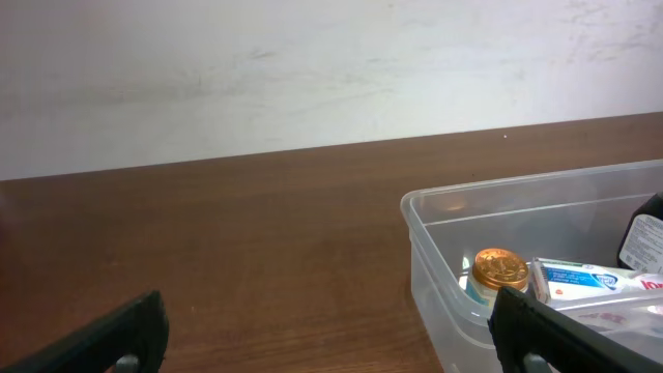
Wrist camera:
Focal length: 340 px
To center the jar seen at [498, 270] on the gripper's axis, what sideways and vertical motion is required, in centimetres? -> 12.9 right; 10.0 down
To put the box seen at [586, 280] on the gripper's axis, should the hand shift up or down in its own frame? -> down
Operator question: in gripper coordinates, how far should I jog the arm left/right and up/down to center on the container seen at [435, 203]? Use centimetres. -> 8.8 right; 6.6 down
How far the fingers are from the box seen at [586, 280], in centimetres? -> 26.7
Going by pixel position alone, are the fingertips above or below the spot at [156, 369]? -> Above
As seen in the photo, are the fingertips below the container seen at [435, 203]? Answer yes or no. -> Yes
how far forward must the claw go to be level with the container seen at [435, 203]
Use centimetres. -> 18.0
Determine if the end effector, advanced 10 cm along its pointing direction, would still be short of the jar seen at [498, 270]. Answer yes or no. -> Yes
